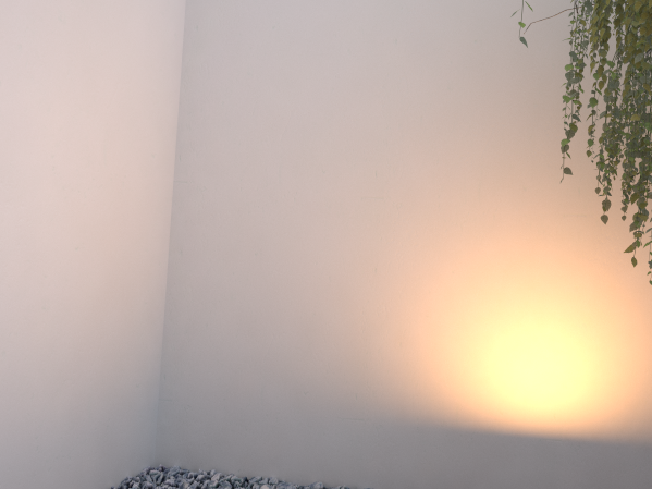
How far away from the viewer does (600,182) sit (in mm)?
3169

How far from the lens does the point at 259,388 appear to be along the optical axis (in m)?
3.75

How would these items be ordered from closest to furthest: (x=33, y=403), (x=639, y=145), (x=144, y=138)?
(x=639, y=145)
(x=33, y=403)
(x=144, y=138)

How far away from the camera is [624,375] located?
132 inches

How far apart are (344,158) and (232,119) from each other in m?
0.47

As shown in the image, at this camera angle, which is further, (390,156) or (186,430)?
(186,430)

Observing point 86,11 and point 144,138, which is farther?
point 144,138

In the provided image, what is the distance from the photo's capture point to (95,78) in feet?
10.6

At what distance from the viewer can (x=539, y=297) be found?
344cm

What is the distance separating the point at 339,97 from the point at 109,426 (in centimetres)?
148

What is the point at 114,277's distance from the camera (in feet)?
11.3

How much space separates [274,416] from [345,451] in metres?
0.32

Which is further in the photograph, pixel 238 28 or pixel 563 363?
pixel 238 28

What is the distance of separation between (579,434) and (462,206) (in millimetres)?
1001

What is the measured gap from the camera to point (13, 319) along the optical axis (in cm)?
292

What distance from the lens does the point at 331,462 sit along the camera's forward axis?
144 inches

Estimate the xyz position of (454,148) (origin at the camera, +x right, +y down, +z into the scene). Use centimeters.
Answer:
(48, -37, 353)

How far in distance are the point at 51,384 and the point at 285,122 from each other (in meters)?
1.30

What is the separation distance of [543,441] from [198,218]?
1639mm

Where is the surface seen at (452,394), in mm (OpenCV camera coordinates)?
(497, 587, 3532)

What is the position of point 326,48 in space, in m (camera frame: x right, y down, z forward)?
(0.00, -0.75, 3.66)

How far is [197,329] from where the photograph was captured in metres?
3.82

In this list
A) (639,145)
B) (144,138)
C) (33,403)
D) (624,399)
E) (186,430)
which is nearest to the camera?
(639,145)
